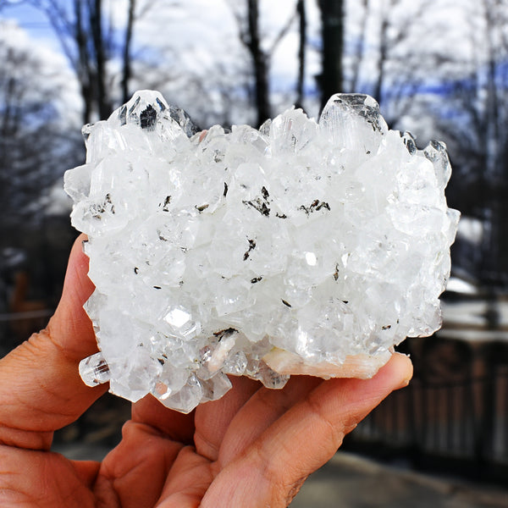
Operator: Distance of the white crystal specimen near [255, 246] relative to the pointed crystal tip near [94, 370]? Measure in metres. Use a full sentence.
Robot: The distance from the pointed crystal tip near [94, 370] to the white crystal specimen near [255, 246] is 0.06 m.
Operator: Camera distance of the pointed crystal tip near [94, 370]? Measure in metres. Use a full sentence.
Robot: The distance between the lens and the pointed crystal tip near [94, 370] is 0.22 m.
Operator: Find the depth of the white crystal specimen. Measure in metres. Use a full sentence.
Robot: Along the camera's viewing axis, the white crystal specimen is 0.21 m out.
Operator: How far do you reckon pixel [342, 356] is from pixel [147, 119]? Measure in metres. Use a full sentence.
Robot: As the crow flies, pixel [342, 356] to pixel [147, 119] is 0.10 m.
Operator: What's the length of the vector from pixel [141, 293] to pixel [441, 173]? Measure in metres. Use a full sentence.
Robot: Measured in 3D, the distance from pixel [141, 293] to pixel [441, 173] is 0.10 m.
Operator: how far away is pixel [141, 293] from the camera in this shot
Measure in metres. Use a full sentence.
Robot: The range from the camera to pixel [141, 293] is 0.22 m.
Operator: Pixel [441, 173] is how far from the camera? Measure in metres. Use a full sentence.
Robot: The camera sees pixel [441, 173] at a depth of 0.24 m.
